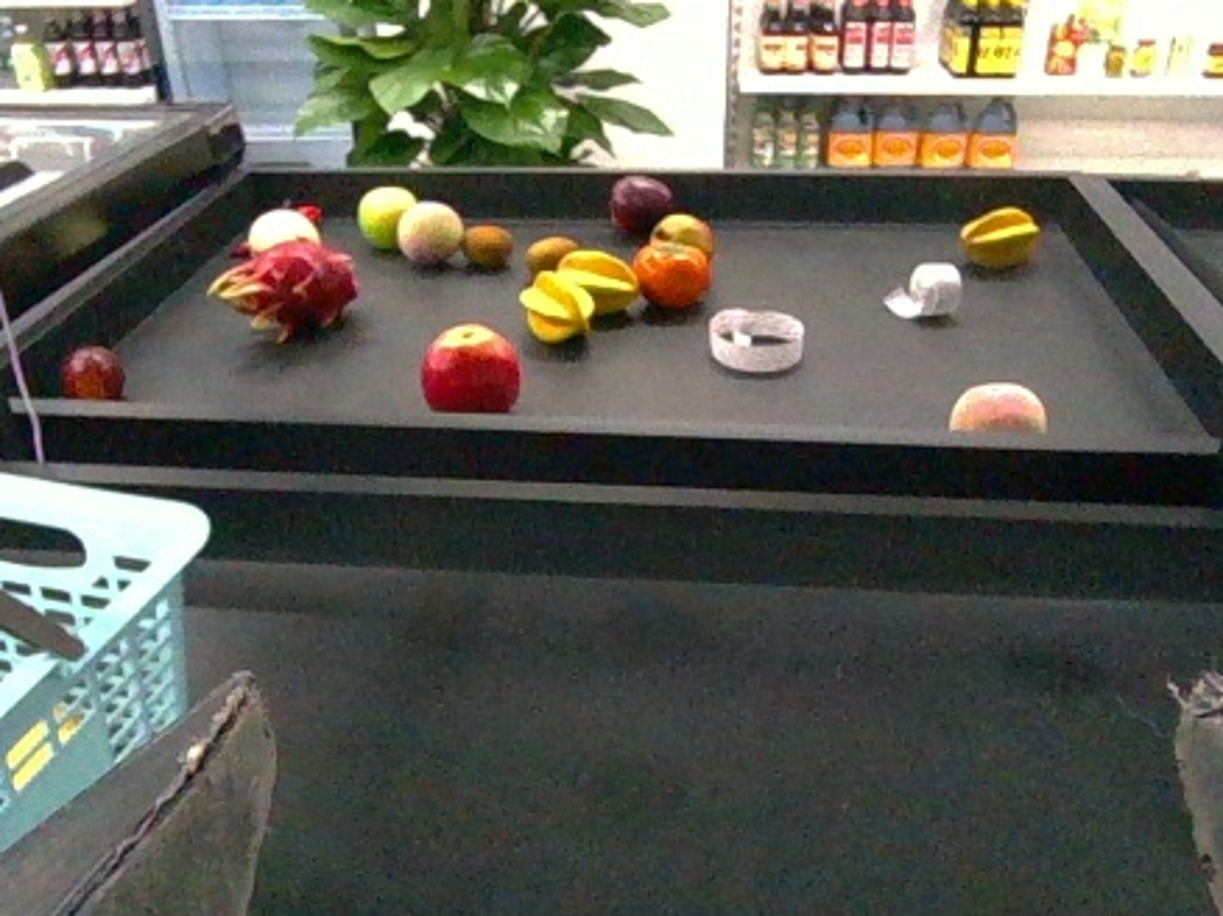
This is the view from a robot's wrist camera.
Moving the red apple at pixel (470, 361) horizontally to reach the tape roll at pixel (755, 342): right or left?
right
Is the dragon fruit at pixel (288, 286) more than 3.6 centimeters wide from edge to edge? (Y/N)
Y
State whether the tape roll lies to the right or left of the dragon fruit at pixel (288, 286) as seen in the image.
right
